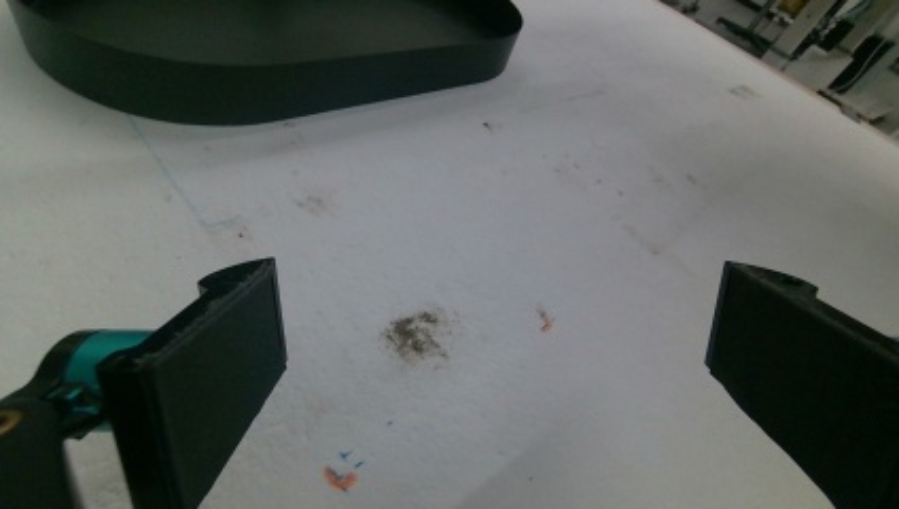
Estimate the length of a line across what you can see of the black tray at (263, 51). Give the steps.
True size ≈ 25.0 cm
Edges: (34, 62), (505, 62)
Size in pixels = 505 − 34 = 471 px
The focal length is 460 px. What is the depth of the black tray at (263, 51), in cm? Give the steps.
Depth = focal length × true size ÷ size in pixels = 460 × 25.0 ÷ 471 = 24.4 cm
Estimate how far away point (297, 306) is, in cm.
16.1
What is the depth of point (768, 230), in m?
0.295
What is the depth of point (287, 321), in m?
0.157
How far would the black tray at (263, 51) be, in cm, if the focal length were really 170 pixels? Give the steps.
Depth = focal length × true size ÷ size in pixels = 170 × 25.0 ÷ 471 = 9.0 cm
